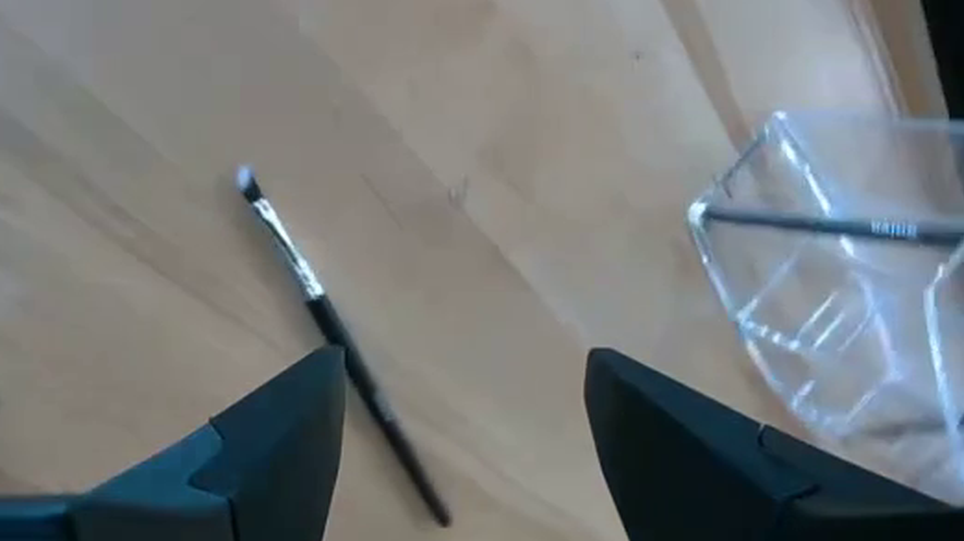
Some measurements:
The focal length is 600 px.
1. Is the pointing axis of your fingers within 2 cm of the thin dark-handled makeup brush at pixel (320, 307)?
No.
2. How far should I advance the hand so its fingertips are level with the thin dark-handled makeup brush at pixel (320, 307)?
About 6.2 cm.
